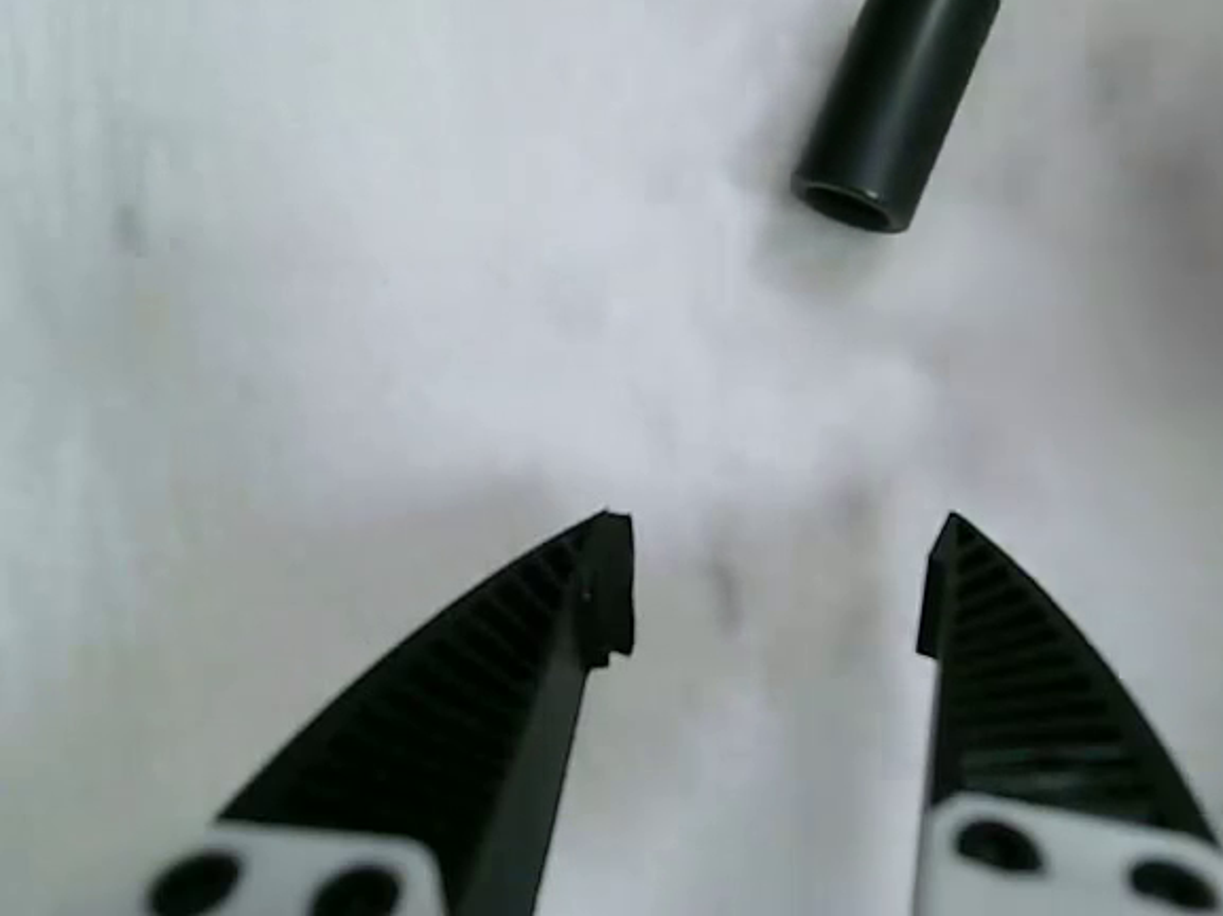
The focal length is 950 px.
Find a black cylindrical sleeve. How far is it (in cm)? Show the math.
Pixel: (895, 90)
Opposite edges: (840, 64), (955, 111)
Size in pixels = √((955 - 840)² + (111 - 64)²) = 124 px
Real size ≈ 1.7 cm
Distance = focal length × real size / size in pixels = 950 × 1.7 / 124 = 13.0 cm
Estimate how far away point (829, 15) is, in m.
0.148
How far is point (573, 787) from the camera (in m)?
0.141
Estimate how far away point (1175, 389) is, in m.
0.134
